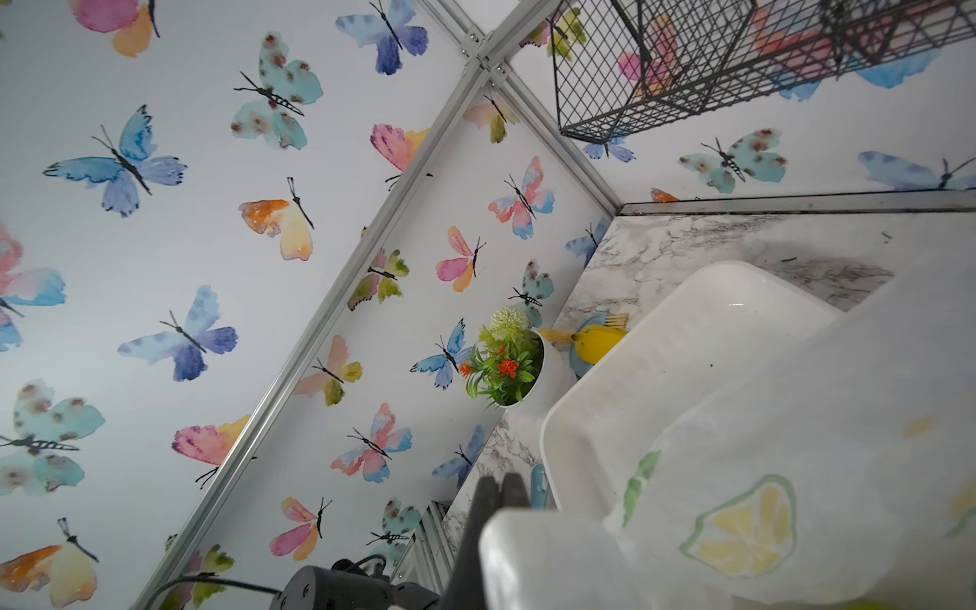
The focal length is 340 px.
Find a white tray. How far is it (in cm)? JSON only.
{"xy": [733, 316], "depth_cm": 44.4}
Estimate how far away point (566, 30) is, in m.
0.473
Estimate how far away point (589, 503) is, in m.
0.449
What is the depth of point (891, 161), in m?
0.378
